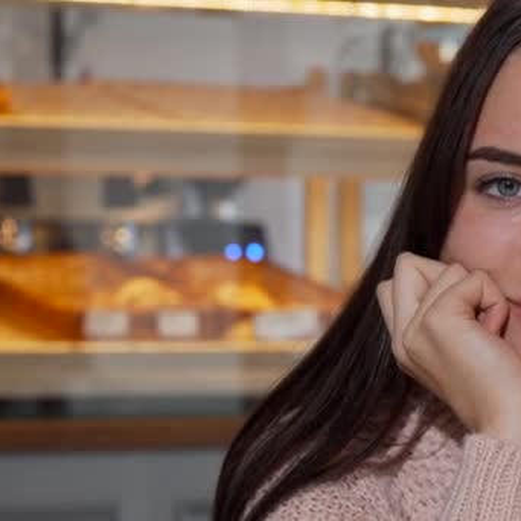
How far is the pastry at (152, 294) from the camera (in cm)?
255.5
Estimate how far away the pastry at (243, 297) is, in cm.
260.7
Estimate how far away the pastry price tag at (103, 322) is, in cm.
254.5
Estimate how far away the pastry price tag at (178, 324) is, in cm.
256.8
